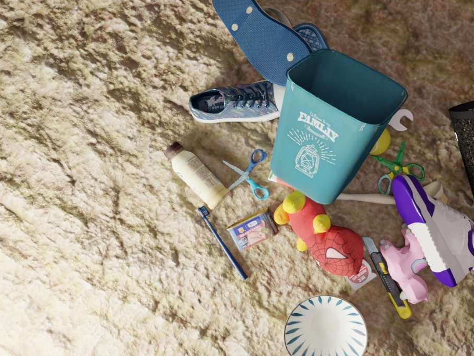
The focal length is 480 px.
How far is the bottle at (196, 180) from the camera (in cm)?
103.2
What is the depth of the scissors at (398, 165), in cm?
103.2
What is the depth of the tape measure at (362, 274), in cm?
104.7
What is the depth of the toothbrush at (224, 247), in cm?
106.0
